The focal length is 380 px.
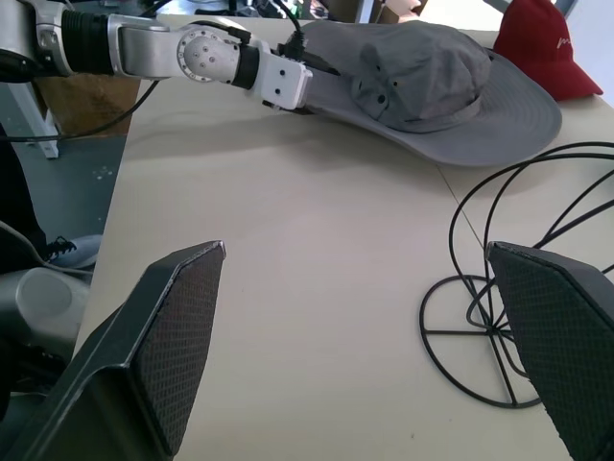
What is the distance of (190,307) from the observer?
0.254 ft

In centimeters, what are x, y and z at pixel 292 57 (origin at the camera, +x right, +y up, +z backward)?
(-1.1, 18.9, -41.1)

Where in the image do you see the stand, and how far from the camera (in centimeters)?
(493, 330), 32.7 centimeters

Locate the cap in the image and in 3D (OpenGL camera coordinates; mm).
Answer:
[423, 76], at (142, 179, -438)

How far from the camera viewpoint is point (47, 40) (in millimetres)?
341

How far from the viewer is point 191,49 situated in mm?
374

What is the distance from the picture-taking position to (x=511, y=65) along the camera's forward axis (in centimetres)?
59.2

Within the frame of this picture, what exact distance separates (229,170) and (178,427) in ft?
1.23

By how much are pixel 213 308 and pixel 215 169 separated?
0.35m

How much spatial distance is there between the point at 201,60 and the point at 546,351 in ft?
1.29

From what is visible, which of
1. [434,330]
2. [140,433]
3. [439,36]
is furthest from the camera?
[439,36]

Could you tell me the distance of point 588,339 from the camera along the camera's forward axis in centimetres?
6.6

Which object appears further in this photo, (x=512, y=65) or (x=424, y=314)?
(x=512, y=65)

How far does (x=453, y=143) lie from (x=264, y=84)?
239mm

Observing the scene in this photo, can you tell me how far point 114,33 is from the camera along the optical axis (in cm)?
34.8

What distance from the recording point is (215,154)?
17.34 inches

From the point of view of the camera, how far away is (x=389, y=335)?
32.3cm

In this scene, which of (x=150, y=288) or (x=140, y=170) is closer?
(x=150, y=288)

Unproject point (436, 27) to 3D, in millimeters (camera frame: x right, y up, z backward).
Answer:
(173, 259, -479)
